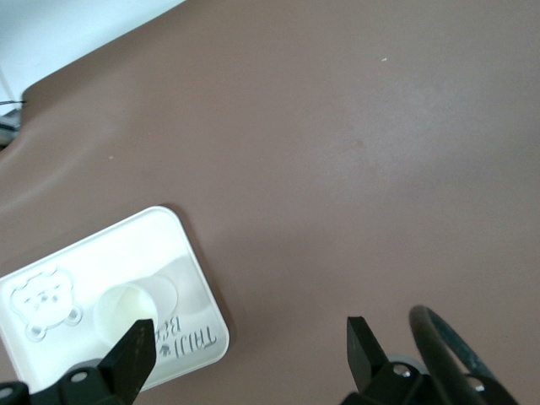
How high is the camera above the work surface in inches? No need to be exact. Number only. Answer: 17
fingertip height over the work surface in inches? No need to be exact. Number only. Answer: 10
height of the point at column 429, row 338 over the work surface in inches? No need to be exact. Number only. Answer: 12
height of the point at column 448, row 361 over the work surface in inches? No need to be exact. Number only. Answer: 13
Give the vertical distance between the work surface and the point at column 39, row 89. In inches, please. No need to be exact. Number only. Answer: 0
